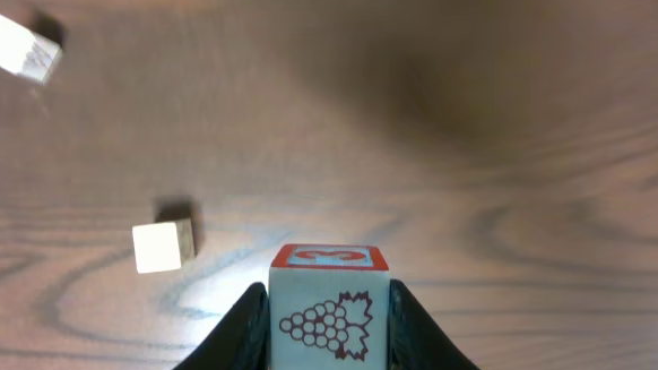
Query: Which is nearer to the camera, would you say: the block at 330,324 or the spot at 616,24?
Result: block at 330,324
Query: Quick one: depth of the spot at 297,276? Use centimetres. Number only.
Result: 8.6
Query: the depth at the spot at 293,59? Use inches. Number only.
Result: 10.8
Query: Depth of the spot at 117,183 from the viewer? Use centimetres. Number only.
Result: 27.5
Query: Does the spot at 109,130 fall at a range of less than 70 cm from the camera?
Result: Yep.
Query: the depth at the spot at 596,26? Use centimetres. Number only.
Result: 26.9
